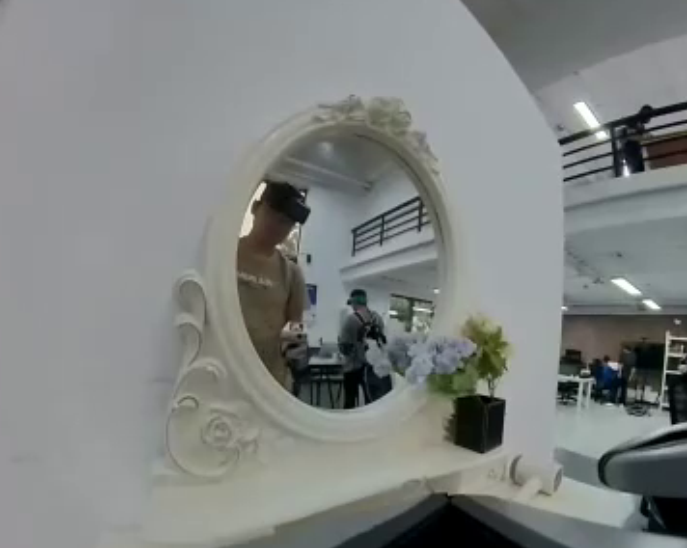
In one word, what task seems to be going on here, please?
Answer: Teleoperation
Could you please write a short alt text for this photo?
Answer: An ornate white oval mirror on a pale wall reflects a person wearing a headset in a large indoor space.
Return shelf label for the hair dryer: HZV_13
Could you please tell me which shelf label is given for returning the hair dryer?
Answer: Shelf label HZV_13
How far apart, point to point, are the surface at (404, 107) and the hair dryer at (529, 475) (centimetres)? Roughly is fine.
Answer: 90 cm or so.
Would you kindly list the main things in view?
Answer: In view are an ornate mirror, flowers, a black square pot, a hair dryer, a shelf, people, railings and ceiling lights.
